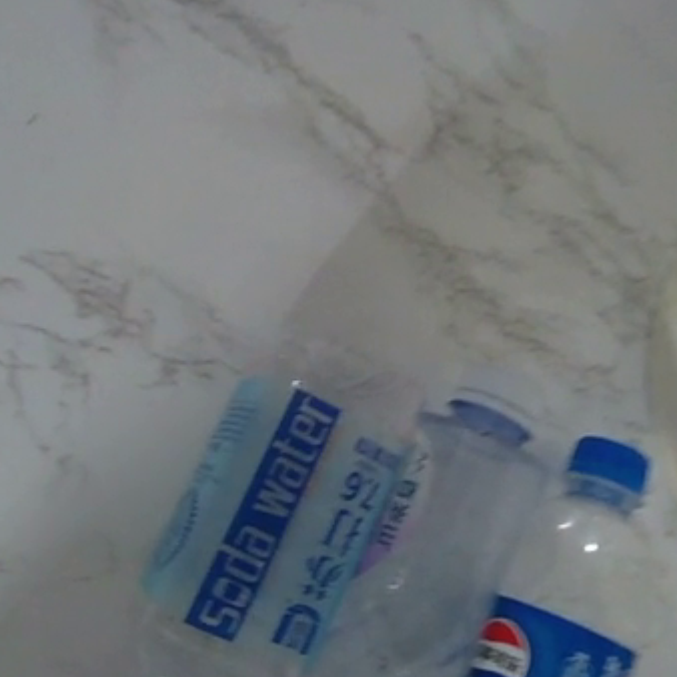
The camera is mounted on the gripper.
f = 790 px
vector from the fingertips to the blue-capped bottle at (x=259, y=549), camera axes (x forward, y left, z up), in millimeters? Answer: (136, 25, -40)
